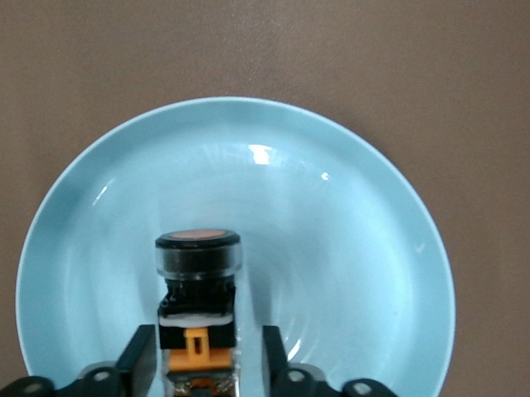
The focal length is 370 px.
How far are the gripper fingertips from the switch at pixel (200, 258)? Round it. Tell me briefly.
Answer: Distance is 0.05 m.
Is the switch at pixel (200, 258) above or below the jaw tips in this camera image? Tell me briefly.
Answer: In the camera image, the switch at pixel (200, 258) is above the jaw tips.
